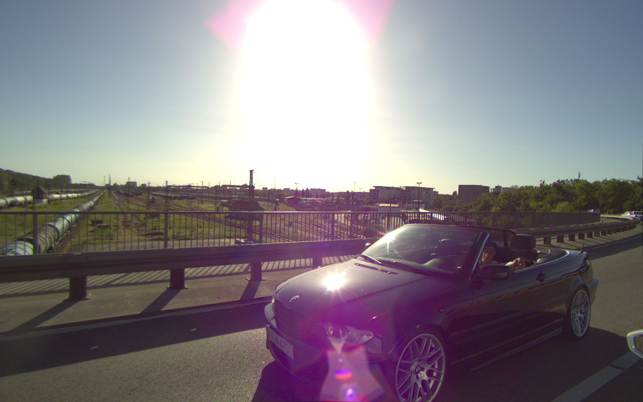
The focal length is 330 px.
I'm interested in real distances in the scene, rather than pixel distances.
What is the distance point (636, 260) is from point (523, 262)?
8573 mm

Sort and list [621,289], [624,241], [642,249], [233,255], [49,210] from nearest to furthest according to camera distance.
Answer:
[233,255]
[621,289]
[49,210]
[642,249]
[624,241]

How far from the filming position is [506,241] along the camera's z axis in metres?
4.79

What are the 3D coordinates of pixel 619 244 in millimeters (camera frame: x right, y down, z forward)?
(12270, 1616, 13701)

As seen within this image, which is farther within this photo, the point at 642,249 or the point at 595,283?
the point at 642,249

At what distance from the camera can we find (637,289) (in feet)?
20.0

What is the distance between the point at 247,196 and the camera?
65.6 metres

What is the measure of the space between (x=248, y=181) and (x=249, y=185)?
74cm

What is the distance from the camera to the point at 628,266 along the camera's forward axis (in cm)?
849

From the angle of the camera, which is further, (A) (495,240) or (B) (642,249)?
(B) (642,249)

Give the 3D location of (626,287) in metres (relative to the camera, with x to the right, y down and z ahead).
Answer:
(5.70, 1.53, 6.22)

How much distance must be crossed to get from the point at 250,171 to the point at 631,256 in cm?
6125

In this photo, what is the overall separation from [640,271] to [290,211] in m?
8.78

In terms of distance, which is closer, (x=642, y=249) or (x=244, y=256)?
(x=244, y=256)

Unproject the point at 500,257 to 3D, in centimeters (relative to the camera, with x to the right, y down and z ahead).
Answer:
(228, 67, 427)

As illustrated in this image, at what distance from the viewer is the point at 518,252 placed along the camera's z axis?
11.4 feet

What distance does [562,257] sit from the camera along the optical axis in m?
3.54

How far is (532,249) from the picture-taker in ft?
13.9

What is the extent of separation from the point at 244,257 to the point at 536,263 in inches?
167

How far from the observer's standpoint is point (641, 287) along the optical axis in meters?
6.22

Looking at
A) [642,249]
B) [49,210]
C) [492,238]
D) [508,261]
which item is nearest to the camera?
[508,261]

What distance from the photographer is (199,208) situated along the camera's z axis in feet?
27.0

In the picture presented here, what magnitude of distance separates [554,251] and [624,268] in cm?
613
